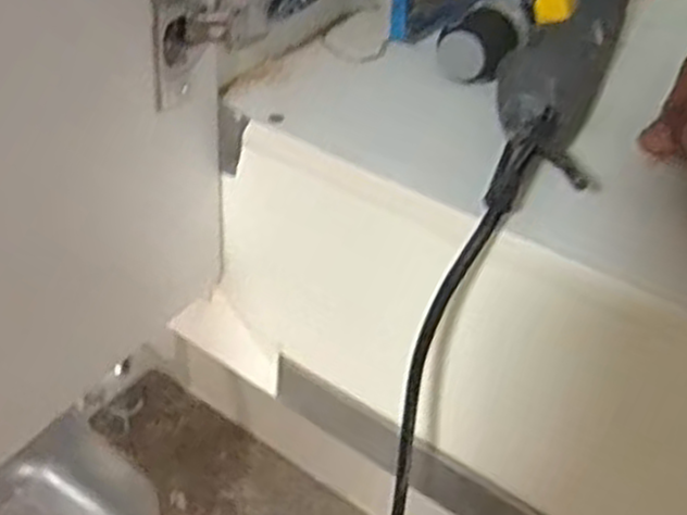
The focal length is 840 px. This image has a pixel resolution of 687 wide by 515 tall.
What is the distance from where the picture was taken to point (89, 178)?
396 millimetres

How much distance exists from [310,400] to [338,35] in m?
0.236

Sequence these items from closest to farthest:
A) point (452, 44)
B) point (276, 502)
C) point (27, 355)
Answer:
point (27, 355) < point (452, 44) < point (276, 502)

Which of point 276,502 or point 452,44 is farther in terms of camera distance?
point 276,502

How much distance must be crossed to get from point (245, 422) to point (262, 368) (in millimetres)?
756

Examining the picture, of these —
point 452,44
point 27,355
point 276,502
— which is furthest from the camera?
point 276,502

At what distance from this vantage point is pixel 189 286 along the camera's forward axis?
0.478m

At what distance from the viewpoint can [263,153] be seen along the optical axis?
44.0 cm

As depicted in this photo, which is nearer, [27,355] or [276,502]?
[27,355]

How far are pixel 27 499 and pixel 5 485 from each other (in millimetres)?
46

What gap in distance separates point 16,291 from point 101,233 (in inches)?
2.03

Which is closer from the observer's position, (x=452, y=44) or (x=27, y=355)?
(x=27, y=355)

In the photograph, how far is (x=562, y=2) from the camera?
421 millimetres

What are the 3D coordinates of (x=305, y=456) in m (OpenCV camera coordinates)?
(-0.058, 0.287, 1.230)

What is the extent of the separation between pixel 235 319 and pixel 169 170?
131 mm

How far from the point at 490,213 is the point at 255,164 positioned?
14.4cm

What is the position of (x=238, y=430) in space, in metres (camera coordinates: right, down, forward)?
(-0.161, 0.263, 1.277)

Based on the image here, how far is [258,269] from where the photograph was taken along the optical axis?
1.620 ft

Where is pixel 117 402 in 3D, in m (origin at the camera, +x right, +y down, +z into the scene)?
(-0.348, 0.225, 1.268)

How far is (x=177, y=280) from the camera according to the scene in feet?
1.527

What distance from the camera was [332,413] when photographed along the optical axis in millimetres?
559

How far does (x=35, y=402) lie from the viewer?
399mm

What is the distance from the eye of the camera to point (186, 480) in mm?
1202
